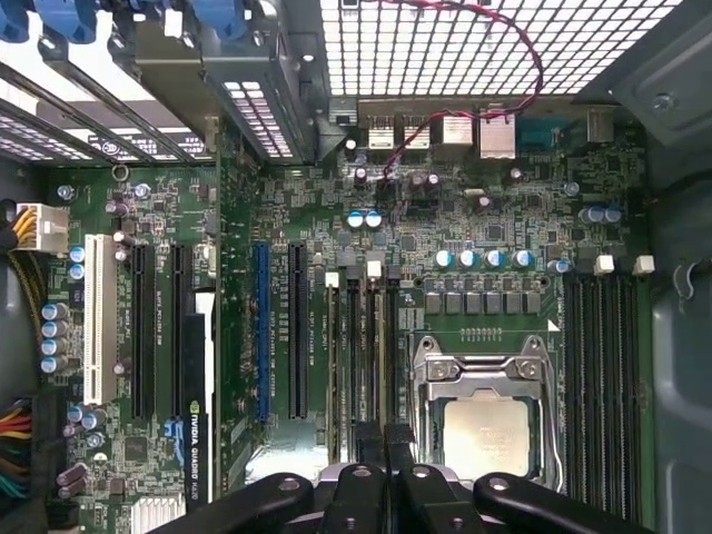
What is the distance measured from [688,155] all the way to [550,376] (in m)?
0.123

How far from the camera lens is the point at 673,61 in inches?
6.08

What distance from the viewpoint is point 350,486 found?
107 mm

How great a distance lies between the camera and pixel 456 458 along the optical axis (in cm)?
22.2

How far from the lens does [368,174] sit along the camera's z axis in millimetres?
233

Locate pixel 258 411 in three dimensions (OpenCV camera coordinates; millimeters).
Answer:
(-47, 68, 217)

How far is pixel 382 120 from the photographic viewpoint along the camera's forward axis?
216 mm

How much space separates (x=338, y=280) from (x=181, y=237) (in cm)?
8.7

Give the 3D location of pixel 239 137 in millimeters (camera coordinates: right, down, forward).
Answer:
(-48, -57, 185)

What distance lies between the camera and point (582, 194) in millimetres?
234

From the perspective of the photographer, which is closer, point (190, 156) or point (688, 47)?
point (688, 47)

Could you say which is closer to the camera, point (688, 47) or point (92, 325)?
point (688, 47)

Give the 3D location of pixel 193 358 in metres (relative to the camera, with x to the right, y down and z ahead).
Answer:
(-0.060, 0.032, 0.163)

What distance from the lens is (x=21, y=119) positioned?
0.562 ft

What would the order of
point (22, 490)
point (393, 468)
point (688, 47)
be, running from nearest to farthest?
point (393, 468) < point (688, 47) < point (22, 490)

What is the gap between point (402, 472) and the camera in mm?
116

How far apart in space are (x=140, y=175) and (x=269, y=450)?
16.1 cm

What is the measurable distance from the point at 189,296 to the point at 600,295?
0.200 m

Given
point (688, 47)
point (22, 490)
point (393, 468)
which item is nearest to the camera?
point (393, 468)

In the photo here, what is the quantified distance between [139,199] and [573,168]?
23.3 cm

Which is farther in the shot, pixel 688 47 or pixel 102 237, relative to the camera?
pixel 102 237

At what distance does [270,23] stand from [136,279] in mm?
151

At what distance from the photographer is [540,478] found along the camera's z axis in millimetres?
223
